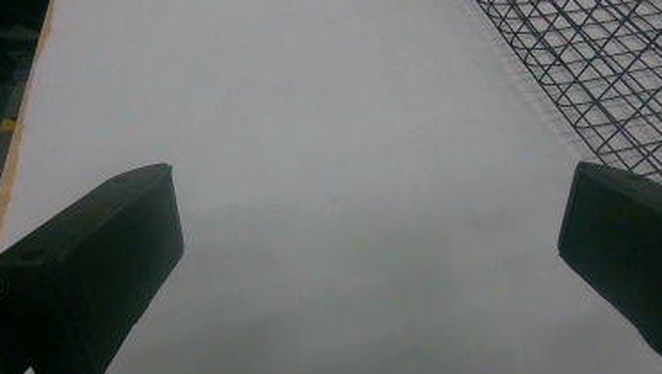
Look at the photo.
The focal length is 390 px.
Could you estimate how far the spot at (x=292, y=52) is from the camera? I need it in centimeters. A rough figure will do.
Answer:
19 cm
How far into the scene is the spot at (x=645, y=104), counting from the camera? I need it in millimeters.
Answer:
136 mm
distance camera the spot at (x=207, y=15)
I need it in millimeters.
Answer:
208 mm
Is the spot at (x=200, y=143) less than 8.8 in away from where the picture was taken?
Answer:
yes
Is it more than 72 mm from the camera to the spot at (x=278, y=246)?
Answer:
yes
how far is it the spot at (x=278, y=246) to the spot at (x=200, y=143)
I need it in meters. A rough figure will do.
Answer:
0.06 m
